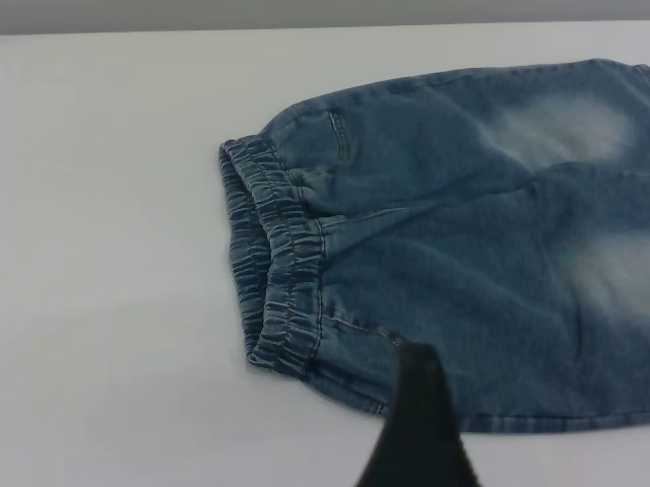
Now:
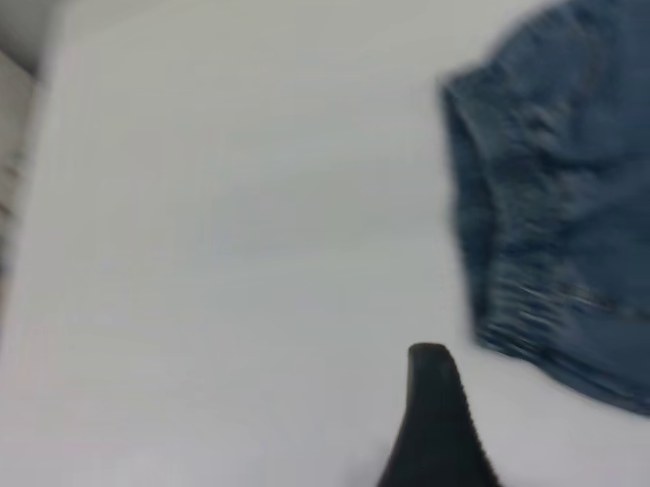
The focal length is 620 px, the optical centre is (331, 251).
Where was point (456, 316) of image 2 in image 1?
[230, 344]
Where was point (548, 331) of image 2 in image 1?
[313, 344]
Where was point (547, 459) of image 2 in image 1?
[316, 470]
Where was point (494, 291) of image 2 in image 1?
[265, 313]
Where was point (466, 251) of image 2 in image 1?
[240, 285]
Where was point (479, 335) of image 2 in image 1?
[251, 356]
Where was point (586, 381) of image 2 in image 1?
[348, 391]
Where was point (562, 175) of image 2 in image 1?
[321, 220]
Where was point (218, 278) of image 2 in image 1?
out of view
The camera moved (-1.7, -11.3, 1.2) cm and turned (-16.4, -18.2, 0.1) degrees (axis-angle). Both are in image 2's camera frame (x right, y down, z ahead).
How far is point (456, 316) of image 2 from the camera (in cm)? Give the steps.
In image 1: (230, 344)
Lens distortion: small
Without the rotation = (230, 344) rotated by (16.4, 18.2, -0.1) degrees = (430, 164)
Parallax in y = 164 − 316 = -152 px
Pixels from centre = 164 − 251 = -87 px
Depth = (focal length × move down − pixels from centre × move ahead) ÷ parallax = (620 × (-11.3) − (-87) × 1.2) ÷ (-152) = (-7006 − (-104.4)) ÷ (-152) = -6901.6 ÷ (-152) = 45.4 cm
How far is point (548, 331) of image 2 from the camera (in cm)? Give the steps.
In image 1: (313, 344)
Lens distortion: small
Without the rotation = (313, 344) rotated by (16.4, 18.2, -0.1) degrees = (516, 164)
Parallax in y = 164 − 331 = -167 px
Pixels from centre = 164 − 251 = -87 px
Depth = (focal length × move down − pixels from centre × move ahead) ÷ parallax = (620 × (-11.3) − (-87) × 1.2) ÷ (-167) = (-7006 − (-104.4)) ÷ (-167) = -6901.6 ÷ (-167) = 41.3 cm
